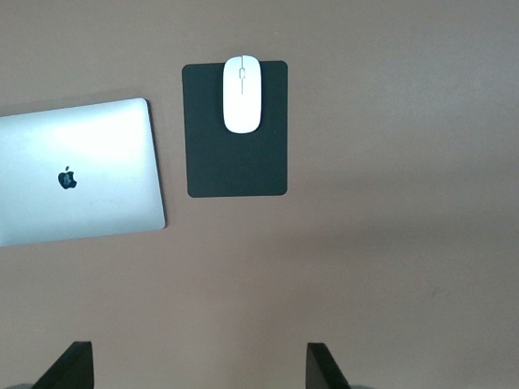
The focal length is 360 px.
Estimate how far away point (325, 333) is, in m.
0.655
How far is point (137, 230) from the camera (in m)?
0.616
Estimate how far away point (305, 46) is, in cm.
55.4
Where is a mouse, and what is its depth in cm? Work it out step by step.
Position in the image: (241, 69)
Endpoints: (242, 55), (242, 133)
Apparent size = 133 - 55 = 78 px
True size ~ 11.4 cm
Depth = focal length * true size / apparent size = 360 * 11.4 / 78 = 52.6 cm
